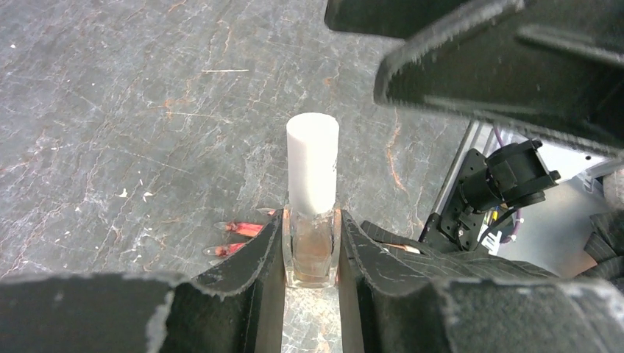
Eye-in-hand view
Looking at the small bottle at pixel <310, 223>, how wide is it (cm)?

1.6 centimeters.

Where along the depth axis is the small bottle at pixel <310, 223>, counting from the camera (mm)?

111 millimeters.

